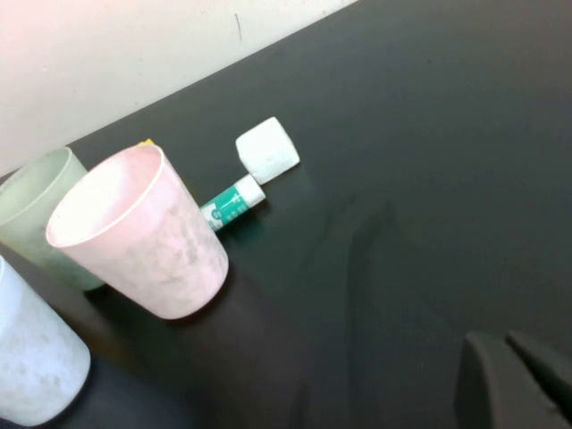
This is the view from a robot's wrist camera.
Answer with the object that is smaller in real life, the white block at [266, 151] or the pink cup at [130, 222].
Answer:
The white block.
Which way must the white block at [266, 151] move to reach the green cup at [58, 176], left or right?
Answer:
Left.
In the image, is the pink cup at [130, 222] down or up with respect to the white block at [266, 151]?
Answer:
Down.
